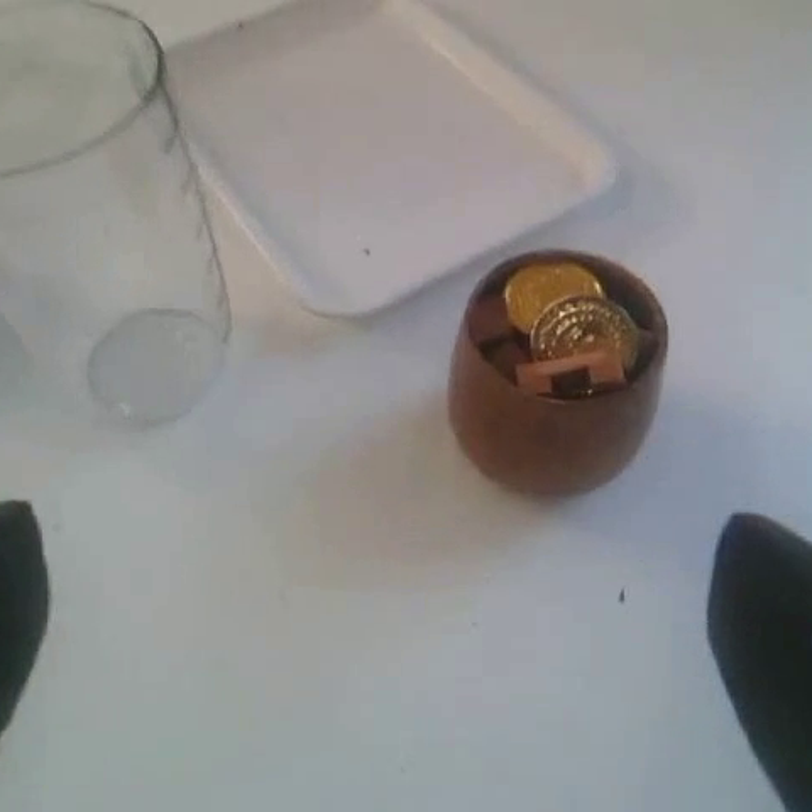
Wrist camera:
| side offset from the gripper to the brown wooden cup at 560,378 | Right 0.060 m. |
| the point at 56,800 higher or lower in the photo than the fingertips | Lower. |
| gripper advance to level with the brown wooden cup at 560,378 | 0.146 m. |
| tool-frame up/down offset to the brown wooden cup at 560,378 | Down 0.021 m. |
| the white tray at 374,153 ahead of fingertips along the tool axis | 0.354 m. |
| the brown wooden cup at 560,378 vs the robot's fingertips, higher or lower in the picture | Higher. |
